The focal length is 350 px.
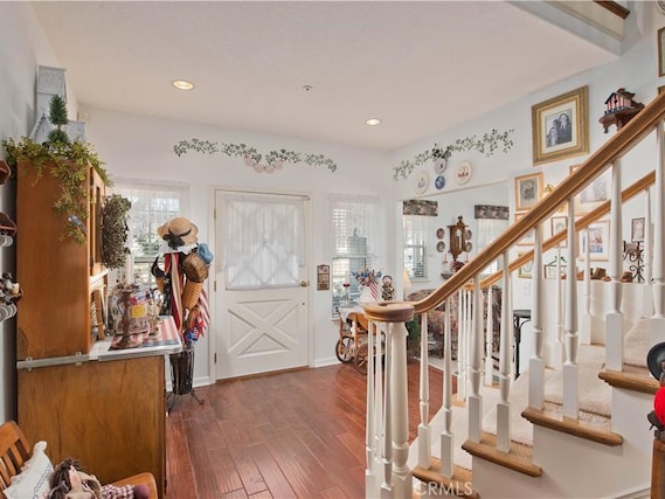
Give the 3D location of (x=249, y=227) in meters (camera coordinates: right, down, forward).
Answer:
(-0.93, -0.25, 3.93)

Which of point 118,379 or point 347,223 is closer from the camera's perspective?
point 118,379

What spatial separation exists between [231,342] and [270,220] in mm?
1430

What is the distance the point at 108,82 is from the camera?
270 cm

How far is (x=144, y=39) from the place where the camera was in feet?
7.04

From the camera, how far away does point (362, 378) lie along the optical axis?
3.90 metres

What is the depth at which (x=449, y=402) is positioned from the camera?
1460 millimetres

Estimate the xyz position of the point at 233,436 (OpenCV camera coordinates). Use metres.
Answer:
(-0.75, 1.40, 2.63)

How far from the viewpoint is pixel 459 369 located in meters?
2.46

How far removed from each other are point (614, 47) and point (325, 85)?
199 cm

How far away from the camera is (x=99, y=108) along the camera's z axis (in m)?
3.21

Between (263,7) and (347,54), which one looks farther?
(347,54)

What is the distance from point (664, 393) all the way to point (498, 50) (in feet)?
7.39

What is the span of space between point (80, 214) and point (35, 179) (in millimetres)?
226

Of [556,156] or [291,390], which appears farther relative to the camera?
[291,390]

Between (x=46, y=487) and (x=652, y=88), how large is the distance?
3797 mm

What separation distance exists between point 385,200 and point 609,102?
258cm

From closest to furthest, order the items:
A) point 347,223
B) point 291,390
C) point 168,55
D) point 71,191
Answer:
point 71,191, point 168,55, point 291,390, point 347,223

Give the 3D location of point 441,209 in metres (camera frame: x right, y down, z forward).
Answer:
(1.81, -0.66, 5.97)

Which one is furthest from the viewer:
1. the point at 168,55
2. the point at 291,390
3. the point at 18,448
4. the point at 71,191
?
the point at 291,390

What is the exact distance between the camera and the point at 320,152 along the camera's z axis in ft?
14.1

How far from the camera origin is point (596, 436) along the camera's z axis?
3.83 ft

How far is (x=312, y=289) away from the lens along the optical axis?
4276mm
